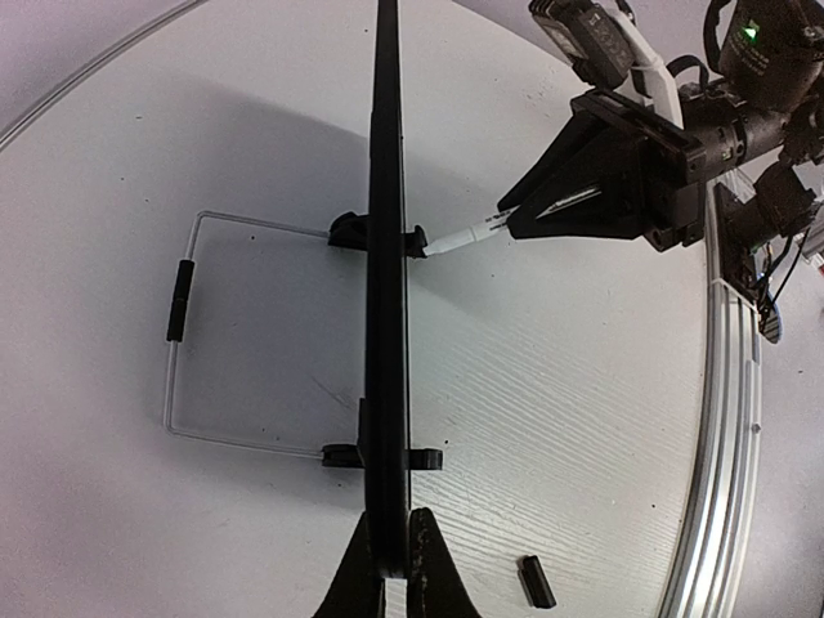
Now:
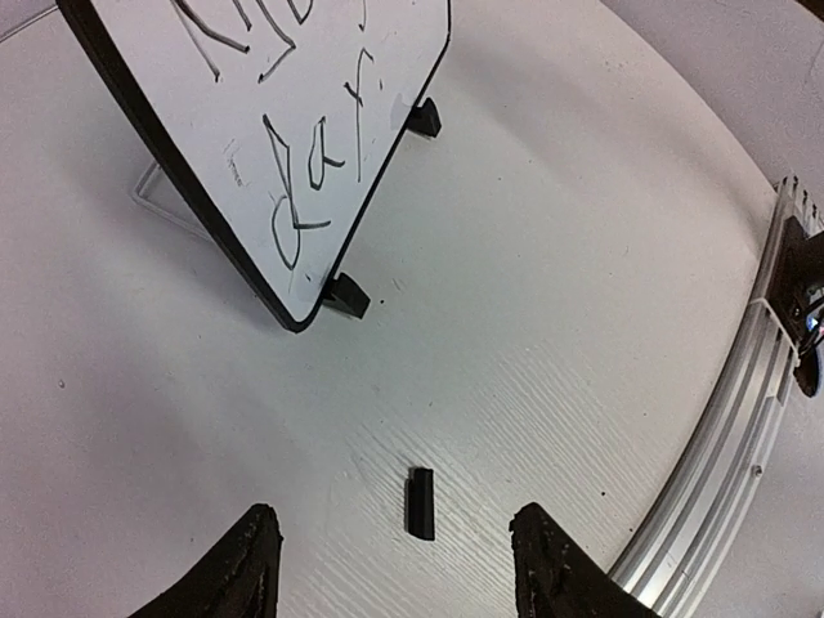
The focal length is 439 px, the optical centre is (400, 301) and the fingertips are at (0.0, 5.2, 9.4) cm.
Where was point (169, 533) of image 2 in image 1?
out of view
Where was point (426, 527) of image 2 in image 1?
[548, 597]
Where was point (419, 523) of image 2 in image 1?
[542, 597]
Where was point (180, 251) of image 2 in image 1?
[245, 470]
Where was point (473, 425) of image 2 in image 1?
[548, 506]
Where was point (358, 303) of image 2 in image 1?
[434, 460]
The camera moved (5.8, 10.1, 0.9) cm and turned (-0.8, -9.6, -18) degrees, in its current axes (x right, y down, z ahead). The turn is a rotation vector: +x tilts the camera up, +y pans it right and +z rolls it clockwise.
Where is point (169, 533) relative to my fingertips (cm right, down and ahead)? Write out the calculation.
In image 1: out of view, so can't triangulate
Depth ≈ 19.4 cm
Right of the camera ≈ -12.7 cm
Down from the camera ≈ 12.7 cm
From the fingertips = (right, down, depth) - fingertips = (-12.7, 12.7, 19.4) - (0.0, 5.2, 9.4) = (-12.7, 7.5, 10.0) cm
Is that point where the fingertips would close? no
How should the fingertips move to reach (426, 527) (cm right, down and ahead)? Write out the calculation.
In image 1: (548, 597)
Lens distortion: too large to triangulate
Depth ≈ 22.0 cm
Right of the camera ≈ 1.4 cm
Down from the camera ≈ 12.5 cm
From the fingertips = (right, down, depth) - fingertips = (1.4, 12.5, 22.0) - (0.0, 5.2, 9.4) = (1.4, 7.3, 12.6) cm
Is that point where the fingertips would close? no
